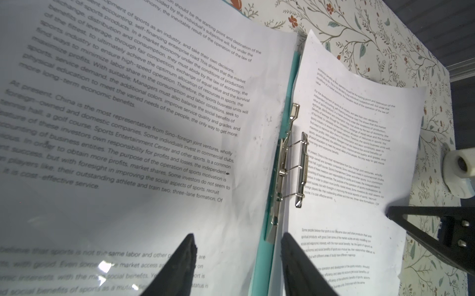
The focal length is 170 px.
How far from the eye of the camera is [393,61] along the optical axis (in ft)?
1.095

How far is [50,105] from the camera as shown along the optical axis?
101 millimetres

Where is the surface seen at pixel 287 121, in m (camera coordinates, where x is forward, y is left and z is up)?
(0.184, -0.055, 0.028)

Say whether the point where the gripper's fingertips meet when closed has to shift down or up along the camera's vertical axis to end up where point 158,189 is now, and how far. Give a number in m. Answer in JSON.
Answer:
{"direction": "up", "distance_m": 0.022}

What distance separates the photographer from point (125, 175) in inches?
4.53

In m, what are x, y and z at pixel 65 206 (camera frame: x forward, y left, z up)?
(0.100, 0.104, -0.033)

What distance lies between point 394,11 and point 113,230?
0.645 metres

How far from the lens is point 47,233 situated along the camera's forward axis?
0.314 feet

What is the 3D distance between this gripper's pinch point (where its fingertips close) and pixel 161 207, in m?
0.063

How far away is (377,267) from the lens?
234 mm

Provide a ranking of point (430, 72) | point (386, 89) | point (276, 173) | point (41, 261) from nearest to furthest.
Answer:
point (41, 261), point (276, 173), point (386, 89), point (430, 72)

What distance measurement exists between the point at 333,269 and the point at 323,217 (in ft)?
0.194

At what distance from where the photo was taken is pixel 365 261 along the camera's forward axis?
22.3 cm

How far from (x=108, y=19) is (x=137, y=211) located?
0.423 ft

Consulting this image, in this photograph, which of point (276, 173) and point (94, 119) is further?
point (276, 173)

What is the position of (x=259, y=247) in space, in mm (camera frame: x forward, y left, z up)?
(157, -21, -88)

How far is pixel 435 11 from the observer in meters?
0.389

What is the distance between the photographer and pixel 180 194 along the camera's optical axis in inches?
5.12

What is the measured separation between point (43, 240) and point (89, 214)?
23mm

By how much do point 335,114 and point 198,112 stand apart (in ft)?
0.602

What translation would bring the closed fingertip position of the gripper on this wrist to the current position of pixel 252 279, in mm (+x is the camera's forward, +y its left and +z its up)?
(57, -14, -62)

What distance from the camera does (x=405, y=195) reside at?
27.1cm

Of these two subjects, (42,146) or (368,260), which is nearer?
(42,146)

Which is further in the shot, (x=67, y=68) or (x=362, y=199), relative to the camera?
(x=362, y=199)

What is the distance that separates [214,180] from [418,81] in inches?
21.09

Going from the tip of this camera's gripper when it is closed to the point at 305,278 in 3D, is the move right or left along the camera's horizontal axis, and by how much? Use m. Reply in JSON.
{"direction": "right", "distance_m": 0.027}

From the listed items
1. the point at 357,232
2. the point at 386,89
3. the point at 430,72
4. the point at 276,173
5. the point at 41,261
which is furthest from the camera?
the point at 430,72
